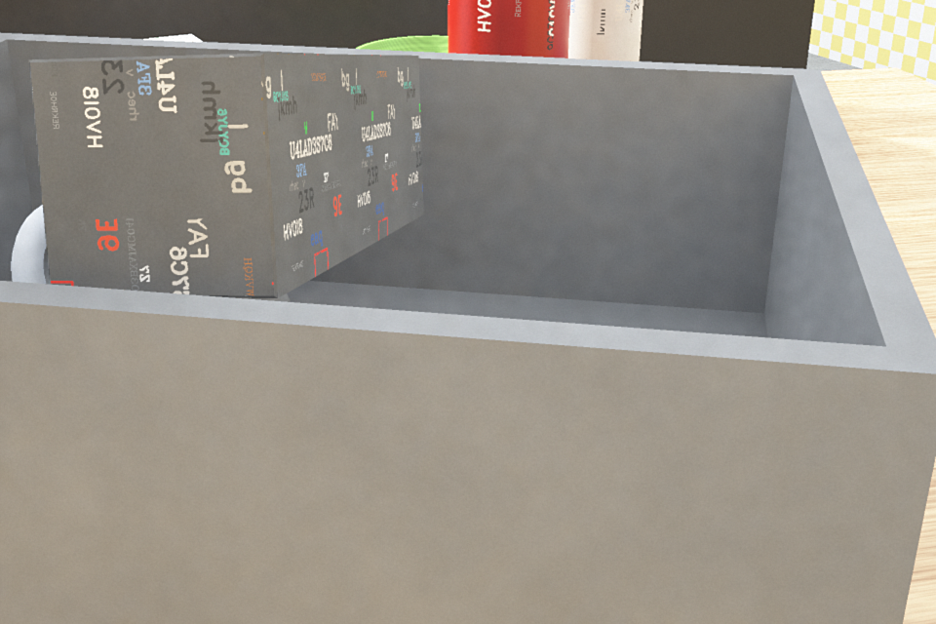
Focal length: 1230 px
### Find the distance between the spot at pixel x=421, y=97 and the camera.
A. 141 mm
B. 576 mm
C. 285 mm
B

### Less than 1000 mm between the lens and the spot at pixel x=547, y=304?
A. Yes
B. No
A

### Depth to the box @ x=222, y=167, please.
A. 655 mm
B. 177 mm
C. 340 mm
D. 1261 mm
C

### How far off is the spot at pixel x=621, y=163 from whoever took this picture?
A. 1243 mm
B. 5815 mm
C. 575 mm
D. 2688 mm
C

